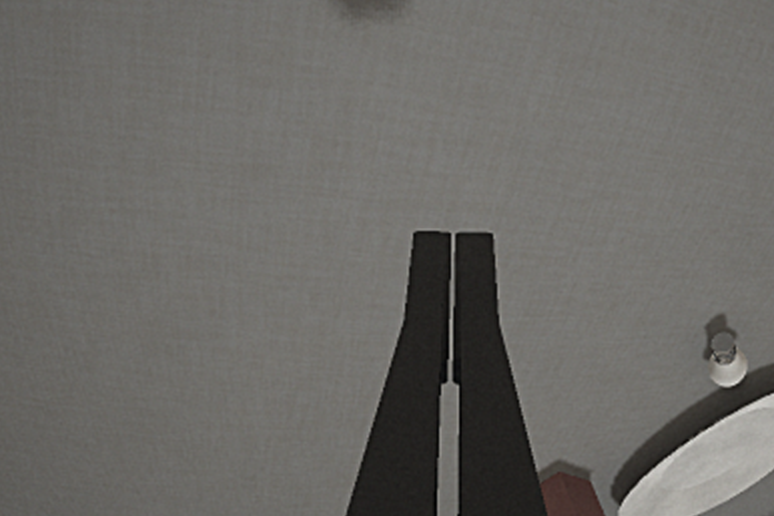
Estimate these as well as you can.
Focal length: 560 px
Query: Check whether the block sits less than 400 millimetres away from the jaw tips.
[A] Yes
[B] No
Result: [A]
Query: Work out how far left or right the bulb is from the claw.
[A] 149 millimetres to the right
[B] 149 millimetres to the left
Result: [A]
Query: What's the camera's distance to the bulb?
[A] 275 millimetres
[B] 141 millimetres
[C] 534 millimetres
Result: [A]
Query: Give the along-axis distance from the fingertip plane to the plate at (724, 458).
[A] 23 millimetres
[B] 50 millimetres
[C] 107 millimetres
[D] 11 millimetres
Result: [C]
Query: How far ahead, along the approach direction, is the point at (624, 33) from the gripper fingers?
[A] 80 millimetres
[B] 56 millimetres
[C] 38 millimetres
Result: [A]
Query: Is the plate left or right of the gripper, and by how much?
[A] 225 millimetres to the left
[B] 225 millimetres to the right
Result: [B]
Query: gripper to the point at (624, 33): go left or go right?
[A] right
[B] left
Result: [A]
